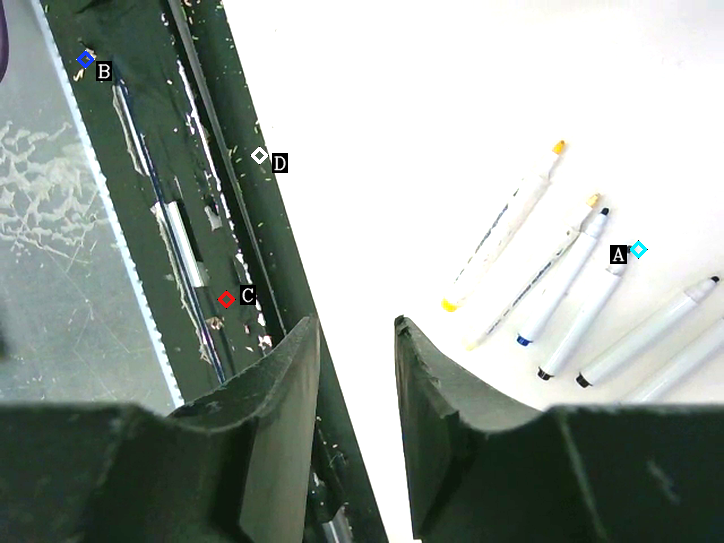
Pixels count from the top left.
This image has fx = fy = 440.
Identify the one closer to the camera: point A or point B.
Point A.
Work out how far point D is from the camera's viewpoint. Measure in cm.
32.4cm.
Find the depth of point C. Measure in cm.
34.4cm.
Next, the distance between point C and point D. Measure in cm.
11.3cm.
